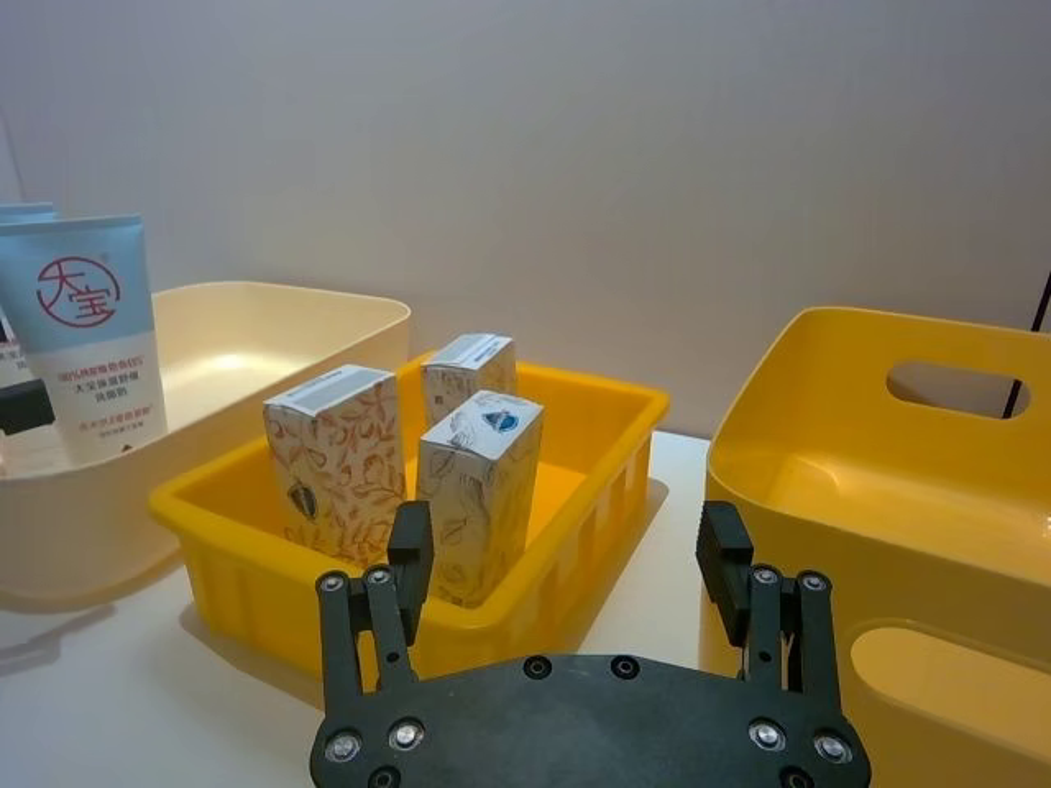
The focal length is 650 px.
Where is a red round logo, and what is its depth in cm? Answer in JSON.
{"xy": [78, 291], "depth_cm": 34.5}
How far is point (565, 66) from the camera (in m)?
0.455
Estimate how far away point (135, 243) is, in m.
0.362
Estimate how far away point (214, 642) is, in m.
0.302
